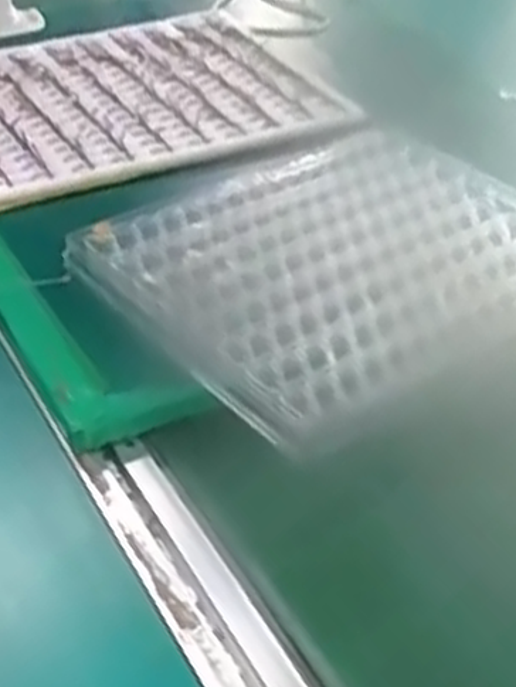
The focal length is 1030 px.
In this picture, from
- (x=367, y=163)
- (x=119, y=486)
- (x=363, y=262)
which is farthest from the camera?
(x=367, y=163)

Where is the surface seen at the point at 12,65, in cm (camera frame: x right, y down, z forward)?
(-22.0, -24.6, 93.8)

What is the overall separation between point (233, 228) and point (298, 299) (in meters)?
0.092

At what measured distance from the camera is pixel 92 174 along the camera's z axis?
772 mm

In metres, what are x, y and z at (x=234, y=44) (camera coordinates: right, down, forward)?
(-0.023, -0.274, 0.984)

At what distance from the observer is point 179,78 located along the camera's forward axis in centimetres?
91.6

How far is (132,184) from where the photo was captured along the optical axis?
29.81 inches

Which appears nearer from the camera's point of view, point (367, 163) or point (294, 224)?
point (294, 224)

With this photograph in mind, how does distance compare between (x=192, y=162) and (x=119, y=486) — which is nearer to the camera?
(x=119, y=486)

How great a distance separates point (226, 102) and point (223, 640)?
53.5 cm

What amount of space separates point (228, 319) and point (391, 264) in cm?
12.8

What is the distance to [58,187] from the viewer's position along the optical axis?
0.757 meters

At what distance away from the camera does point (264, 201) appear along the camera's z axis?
722 millimetres

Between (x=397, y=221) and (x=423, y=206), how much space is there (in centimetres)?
3.0

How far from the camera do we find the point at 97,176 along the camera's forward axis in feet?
2.524

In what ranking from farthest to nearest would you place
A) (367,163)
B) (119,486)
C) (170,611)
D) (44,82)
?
(44,82), (367,163), (119,486), (170,611)

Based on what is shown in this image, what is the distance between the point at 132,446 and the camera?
21.93 inches

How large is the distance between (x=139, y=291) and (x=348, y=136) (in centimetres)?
27.7

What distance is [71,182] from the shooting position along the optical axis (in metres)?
0.763

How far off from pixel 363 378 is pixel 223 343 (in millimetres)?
81

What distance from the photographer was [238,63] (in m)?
0.949

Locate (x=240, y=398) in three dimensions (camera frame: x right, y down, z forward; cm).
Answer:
(-1.0, 3.0, 55.2)

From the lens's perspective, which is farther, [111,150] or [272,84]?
[272,84]
